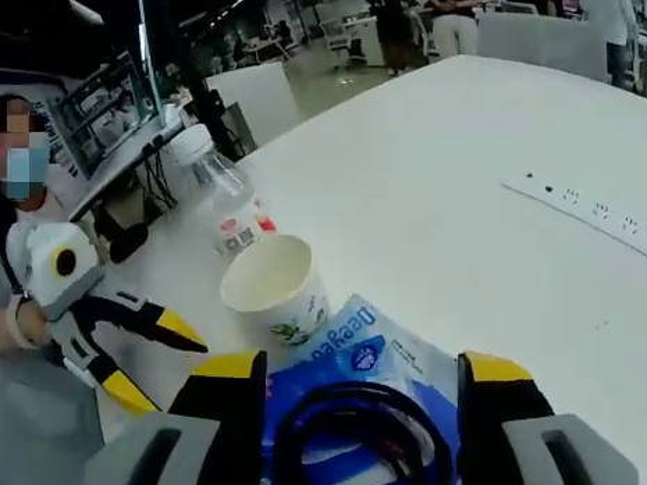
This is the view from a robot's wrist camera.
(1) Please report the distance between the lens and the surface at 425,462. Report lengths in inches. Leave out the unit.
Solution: 5.0
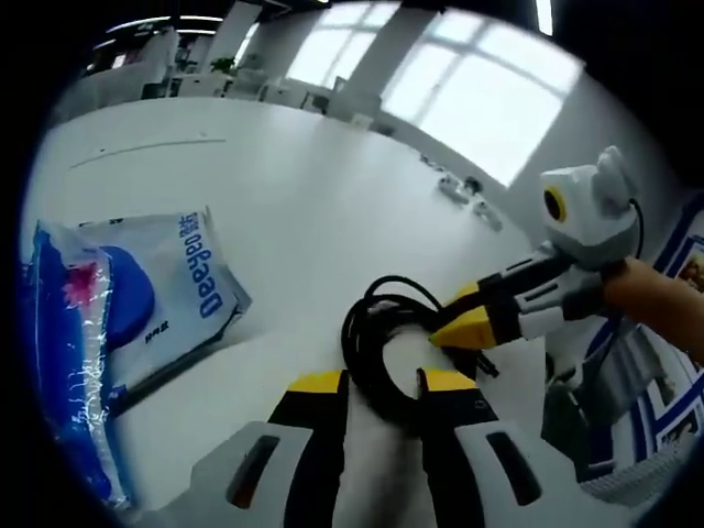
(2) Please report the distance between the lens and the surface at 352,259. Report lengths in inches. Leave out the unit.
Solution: 8.3
